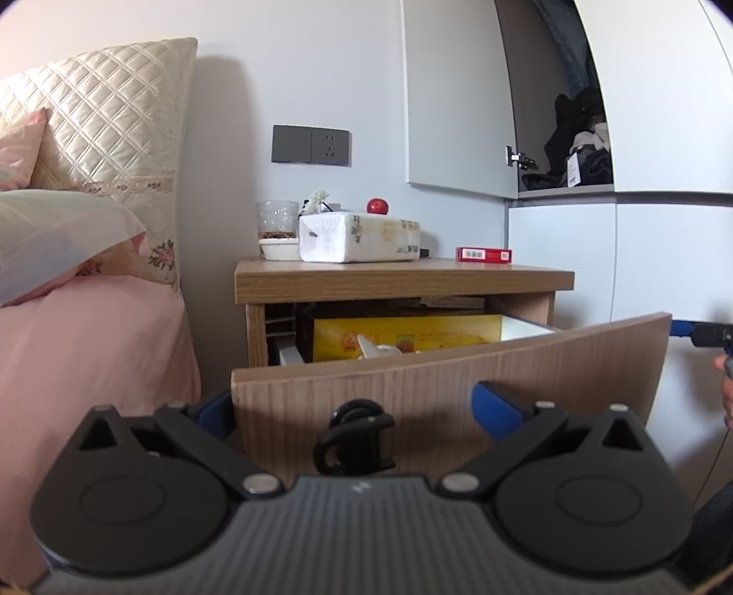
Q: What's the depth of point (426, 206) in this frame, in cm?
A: Looks like 78.2 centimeters.
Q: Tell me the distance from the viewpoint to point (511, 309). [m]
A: It's about 0.457 meters away.
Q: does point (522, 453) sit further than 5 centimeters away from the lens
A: yes
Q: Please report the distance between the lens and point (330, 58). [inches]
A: 24.9 inches.
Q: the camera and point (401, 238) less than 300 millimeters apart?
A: no
